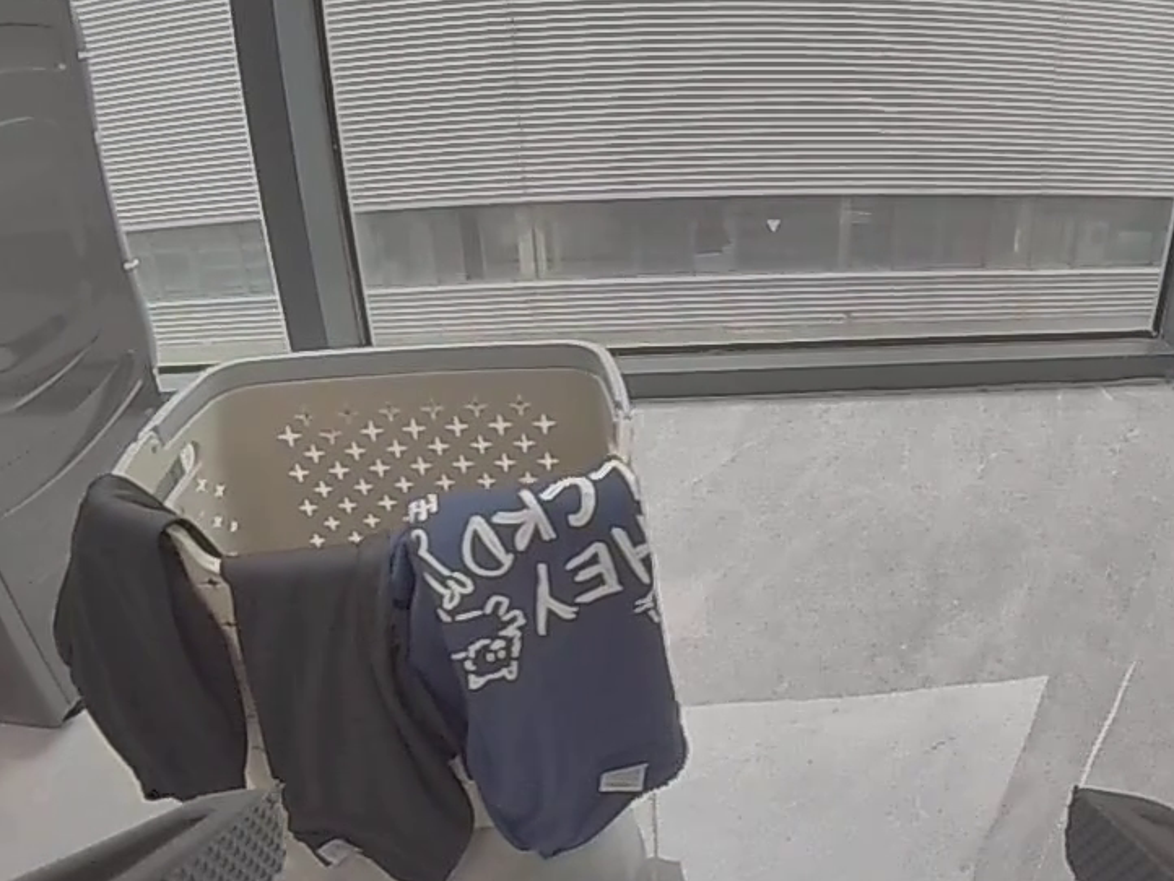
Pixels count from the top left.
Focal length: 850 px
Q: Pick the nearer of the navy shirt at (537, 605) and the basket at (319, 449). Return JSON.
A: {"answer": "navy shirt"}
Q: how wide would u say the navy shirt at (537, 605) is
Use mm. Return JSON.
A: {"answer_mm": 157}
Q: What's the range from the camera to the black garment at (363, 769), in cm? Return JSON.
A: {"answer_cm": 53.4}
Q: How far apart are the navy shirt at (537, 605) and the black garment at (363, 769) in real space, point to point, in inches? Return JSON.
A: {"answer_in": 7.4}
